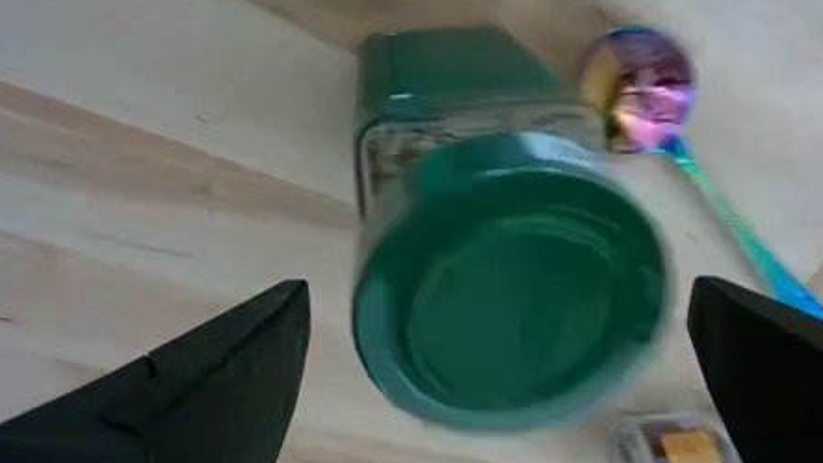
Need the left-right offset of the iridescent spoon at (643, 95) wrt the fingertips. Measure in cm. 4.3 cm to the right, roughly.
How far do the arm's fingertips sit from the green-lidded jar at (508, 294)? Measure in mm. My estimate: 32 mm.
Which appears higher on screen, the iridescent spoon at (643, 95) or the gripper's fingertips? In the shot, the iridescent spoon at (643, 95) appears higher than the gripper's fingertips.
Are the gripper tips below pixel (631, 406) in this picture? No.
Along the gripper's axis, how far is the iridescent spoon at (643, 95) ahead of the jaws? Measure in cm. Something like 6.8 cm.
